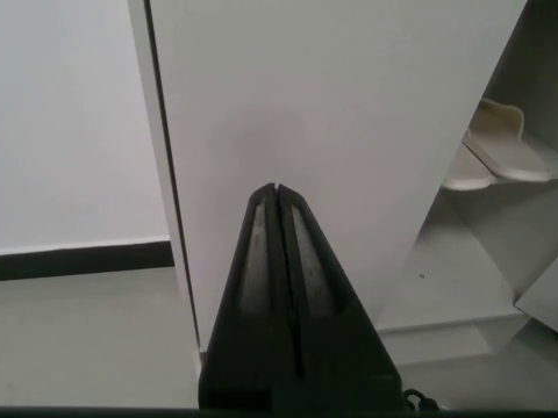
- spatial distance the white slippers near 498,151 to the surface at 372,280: 22.6 centimetres.
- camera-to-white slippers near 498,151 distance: 48.9 centimetres.
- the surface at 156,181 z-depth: 62.3 centimetres.
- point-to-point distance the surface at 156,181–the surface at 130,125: 10.8 centimetres.
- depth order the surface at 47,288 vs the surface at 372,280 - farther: The surface at 47,288.
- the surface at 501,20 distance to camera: 25.9 centimetres.
